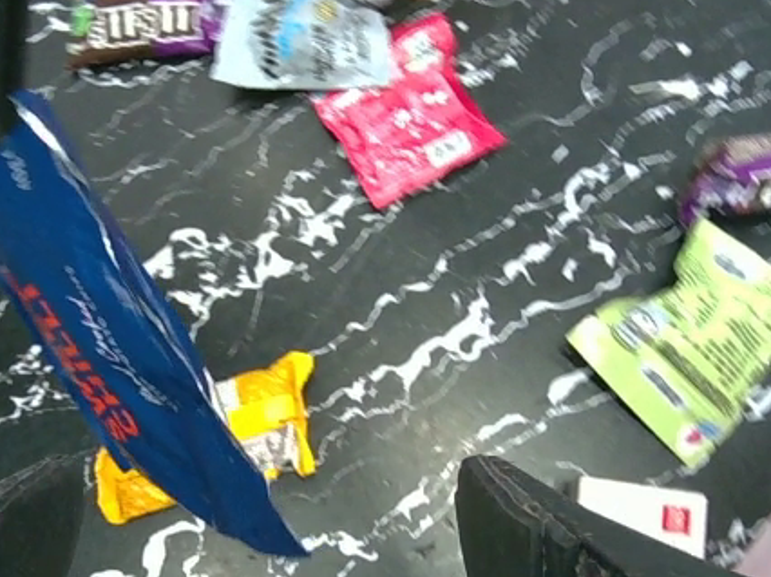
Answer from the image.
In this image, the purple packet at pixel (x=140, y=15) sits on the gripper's left.
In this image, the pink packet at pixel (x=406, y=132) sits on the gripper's right.
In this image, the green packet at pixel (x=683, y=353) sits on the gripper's right.
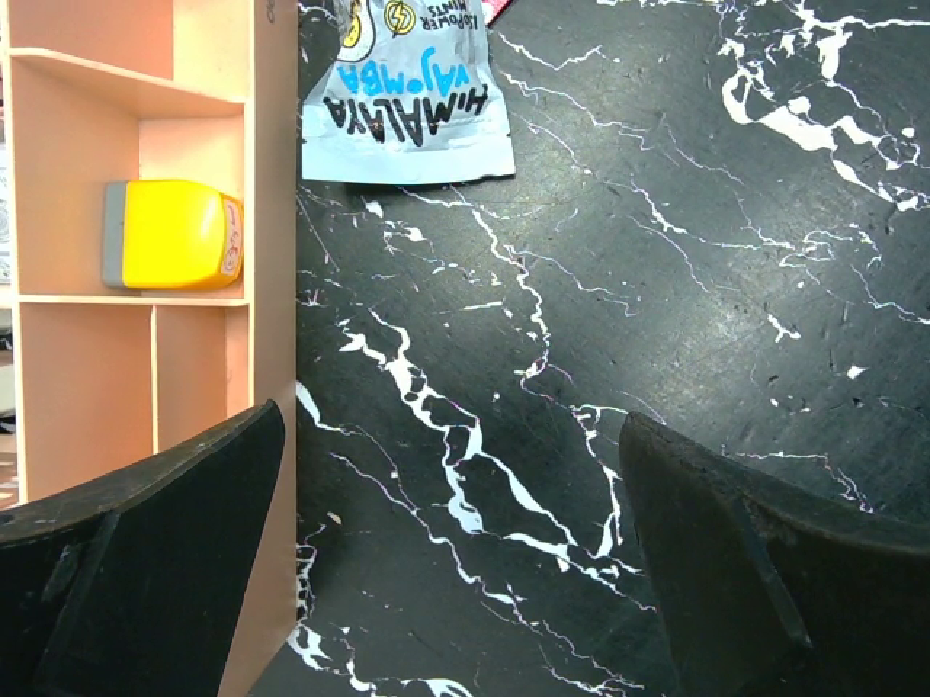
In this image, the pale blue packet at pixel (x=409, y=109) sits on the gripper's left.
